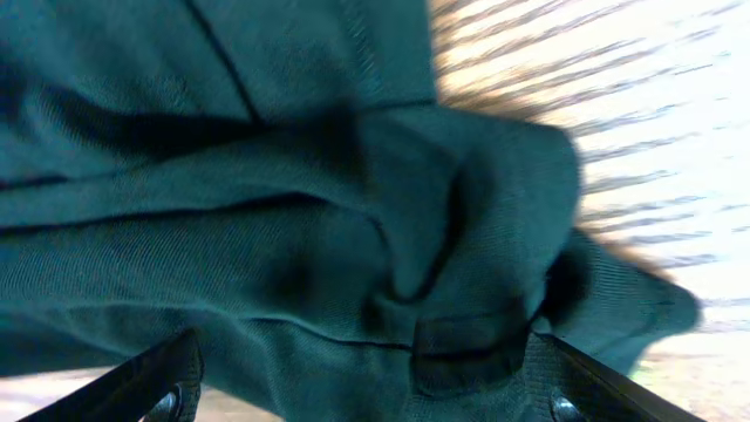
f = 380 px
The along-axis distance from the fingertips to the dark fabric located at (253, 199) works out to 0.03 m.
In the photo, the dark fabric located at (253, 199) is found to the left of the gripper.
